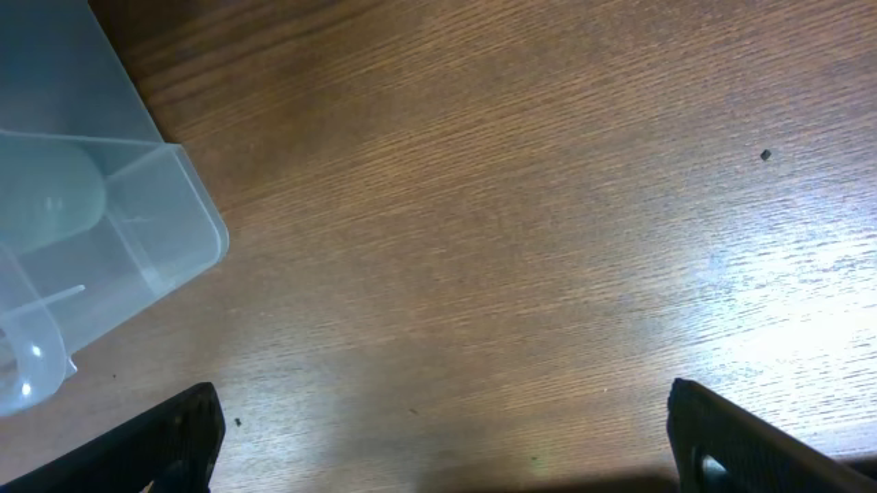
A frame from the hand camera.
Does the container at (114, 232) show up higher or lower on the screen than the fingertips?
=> In the picture, the container at (114, 232) appears higher than the fingertips.
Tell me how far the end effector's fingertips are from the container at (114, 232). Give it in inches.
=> 11.5 in, roughly.
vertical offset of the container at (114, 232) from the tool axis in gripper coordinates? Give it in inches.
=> It's 1.7 in down.
